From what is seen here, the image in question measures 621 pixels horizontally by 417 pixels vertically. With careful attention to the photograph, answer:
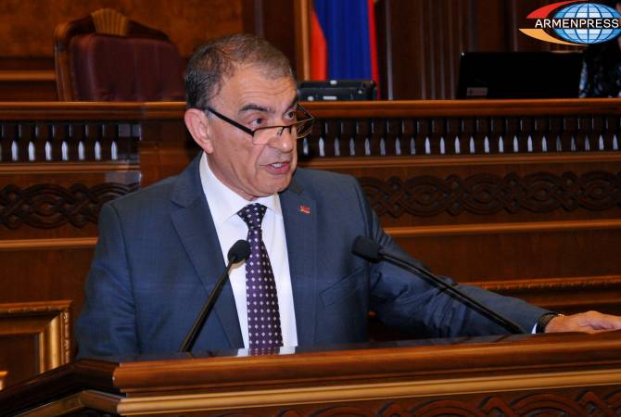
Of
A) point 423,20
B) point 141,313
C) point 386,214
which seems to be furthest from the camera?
point 423,20

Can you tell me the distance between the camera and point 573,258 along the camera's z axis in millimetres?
6363

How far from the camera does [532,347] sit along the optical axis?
2.56 metres

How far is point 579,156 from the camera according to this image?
648 cm

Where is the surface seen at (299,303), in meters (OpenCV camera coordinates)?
(-0.03, 0.22, 4.28)

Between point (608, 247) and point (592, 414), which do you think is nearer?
point (592, 414)

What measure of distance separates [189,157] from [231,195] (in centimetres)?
145

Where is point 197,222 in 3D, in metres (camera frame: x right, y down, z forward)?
(-0.27, 0.03, 4.29)

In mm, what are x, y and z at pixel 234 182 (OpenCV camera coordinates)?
(-185, -64, 4418)

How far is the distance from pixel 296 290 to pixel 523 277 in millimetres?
2091

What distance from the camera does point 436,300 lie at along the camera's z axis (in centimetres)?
439

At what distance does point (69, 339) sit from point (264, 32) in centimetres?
536

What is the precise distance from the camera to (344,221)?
4.57m

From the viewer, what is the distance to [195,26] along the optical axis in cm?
1102

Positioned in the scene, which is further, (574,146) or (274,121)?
(574,146)

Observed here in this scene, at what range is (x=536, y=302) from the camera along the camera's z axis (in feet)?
20.3

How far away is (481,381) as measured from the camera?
2525mm

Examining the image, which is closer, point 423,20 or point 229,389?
point 229,389

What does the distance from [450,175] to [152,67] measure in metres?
2.04

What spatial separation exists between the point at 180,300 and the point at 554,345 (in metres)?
1.65

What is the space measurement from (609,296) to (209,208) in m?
2.27

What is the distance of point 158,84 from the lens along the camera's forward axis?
7918 mm

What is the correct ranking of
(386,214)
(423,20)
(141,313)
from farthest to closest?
1. (423,20)
2. (386,214)
3. (141,313)
